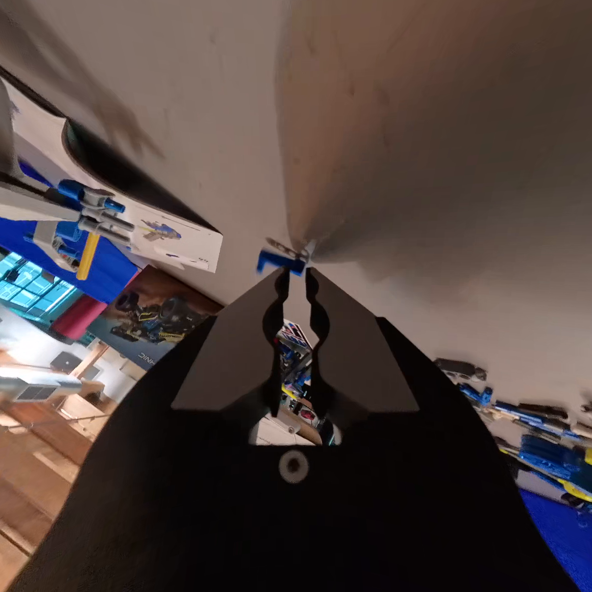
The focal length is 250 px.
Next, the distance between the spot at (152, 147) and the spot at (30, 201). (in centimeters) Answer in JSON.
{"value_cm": 6.6}
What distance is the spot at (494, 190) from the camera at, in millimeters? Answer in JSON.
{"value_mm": 72}
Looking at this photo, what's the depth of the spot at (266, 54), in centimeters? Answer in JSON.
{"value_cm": 7.5}
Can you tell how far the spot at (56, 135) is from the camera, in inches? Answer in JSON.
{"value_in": 7.7}
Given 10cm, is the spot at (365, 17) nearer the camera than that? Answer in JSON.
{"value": true}
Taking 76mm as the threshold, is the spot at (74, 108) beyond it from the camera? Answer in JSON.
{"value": true}
